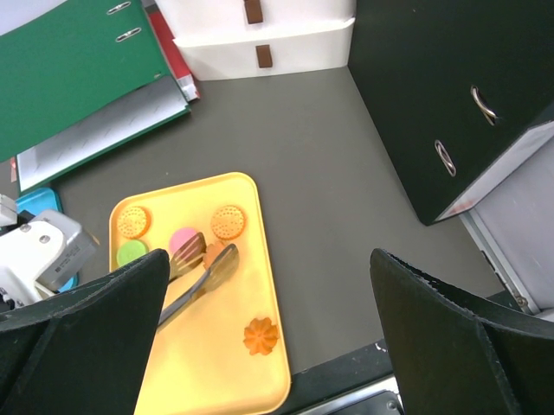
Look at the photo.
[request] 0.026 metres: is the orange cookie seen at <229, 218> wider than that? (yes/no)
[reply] yes
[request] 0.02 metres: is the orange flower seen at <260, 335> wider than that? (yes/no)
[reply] yes
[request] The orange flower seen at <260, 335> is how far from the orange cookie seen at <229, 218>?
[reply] 0.159 metres
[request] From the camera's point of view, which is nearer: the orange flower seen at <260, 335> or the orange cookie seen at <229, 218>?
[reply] the orange flower
